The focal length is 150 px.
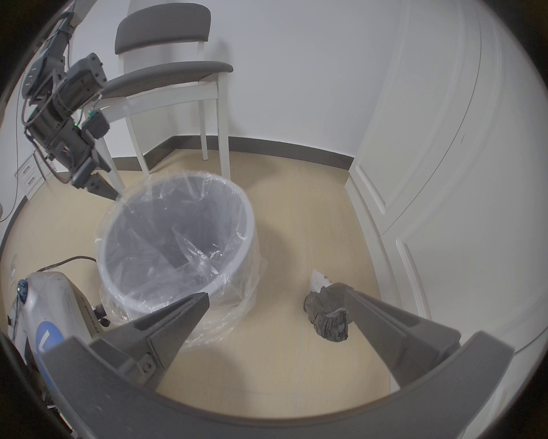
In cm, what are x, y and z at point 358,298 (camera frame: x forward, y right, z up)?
(7.6, 5.2, -4.7)

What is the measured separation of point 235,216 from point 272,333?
0.280m

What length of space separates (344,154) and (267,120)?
495 millimetres

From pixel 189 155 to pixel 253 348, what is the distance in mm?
966

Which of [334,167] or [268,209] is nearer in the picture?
[268,209]

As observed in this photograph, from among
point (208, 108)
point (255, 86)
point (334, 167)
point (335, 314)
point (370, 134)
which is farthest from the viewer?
point (334, 167)

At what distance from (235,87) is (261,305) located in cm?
92.3

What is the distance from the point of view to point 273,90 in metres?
0.583

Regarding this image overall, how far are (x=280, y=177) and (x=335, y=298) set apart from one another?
59.2cm

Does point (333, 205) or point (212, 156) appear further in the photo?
point (212, 156)

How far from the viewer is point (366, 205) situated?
0.519 meters

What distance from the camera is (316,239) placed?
1.588ft

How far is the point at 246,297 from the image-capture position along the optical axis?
0.170m

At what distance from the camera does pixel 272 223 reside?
50.6 centimetres

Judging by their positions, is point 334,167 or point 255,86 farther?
point 334,167

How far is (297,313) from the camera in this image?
0.326 m

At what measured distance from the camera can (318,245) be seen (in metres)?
0.471

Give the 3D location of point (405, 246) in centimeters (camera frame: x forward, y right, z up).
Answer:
(30.1, 33.8, -6.7)

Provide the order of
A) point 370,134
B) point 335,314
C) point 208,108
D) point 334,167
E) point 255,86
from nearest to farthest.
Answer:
point 335,314 < point 370,134 < point 255,86 < point 208,108 < point 334,167

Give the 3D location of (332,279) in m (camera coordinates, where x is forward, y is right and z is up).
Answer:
(0.396, 0.169, -0.171)

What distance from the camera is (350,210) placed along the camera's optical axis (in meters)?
0.610

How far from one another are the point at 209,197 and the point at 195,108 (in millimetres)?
779

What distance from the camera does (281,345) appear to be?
0.273 meters
